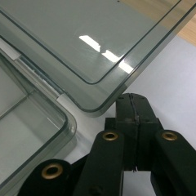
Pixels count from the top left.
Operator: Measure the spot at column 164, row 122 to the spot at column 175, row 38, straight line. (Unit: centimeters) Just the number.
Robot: 7.5
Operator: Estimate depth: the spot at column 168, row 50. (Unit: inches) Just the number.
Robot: 5.4
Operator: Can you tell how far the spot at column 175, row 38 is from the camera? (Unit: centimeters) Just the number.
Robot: 14.2
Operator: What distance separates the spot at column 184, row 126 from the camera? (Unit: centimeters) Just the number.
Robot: 10.9
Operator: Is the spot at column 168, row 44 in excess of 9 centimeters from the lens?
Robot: Yes
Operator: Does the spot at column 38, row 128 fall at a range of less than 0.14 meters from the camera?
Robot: Yes
